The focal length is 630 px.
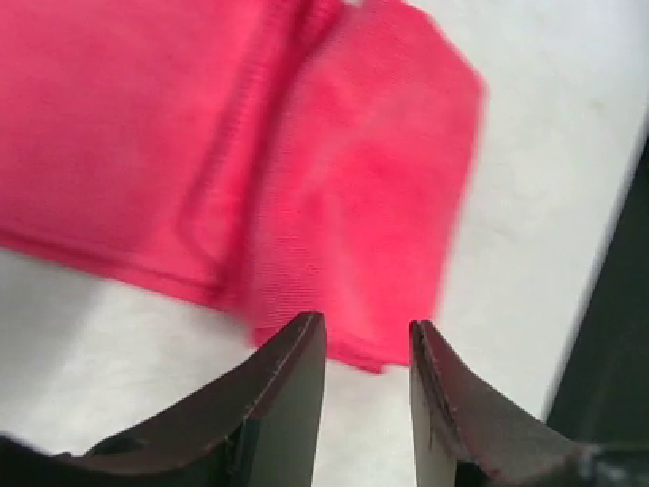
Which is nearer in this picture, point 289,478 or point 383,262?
point 289,478

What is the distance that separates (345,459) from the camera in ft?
0.96

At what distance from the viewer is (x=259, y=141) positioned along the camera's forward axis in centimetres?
25.3

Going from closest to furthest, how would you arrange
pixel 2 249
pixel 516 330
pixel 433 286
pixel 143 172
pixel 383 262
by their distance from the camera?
pixel 2 249 → pixel 143 172 → pixel 383 262 → pixel 433 286 → pixel 516 330

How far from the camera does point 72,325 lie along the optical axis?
229 millimetres

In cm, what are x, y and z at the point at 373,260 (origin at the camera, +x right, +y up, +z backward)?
(2.1, -0.7, -26.4)

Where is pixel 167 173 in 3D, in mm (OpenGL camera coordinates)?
(-59, 26, -244)

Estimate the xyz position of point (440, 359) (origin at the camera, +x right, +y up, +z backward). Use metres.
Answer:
(0.021, -0.021, -0.110)

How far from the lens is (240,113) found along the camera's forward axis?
25.7 centimetres

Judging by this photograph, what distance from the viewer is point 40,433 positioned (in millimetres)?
222

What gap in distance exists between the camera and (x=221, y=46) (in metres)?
0.26

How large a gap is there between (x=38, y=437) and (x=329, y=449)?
0.12m

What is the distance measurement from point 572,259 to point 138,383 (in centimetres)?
27.8

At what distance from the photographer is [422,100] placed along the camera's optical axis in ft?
0.89

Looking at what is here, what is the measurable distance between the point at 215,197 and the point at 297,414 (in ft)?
0.51

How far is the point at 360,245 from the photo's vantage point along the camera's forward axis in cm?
25.9

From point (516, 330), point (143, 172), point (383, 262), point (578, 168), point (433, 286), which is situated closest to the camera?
point (143, 172)

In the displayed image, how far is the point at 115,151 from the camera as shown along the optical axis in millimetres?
234

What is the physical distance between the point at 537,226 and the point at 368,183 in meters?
0.16

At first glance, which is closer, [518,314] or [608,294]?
[518,314]

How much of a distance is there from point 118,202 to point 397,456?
18.1 cm

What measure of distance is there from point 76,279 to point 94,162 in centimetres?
4.2

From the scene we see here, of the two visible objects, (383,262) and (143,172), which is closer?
(143,172)
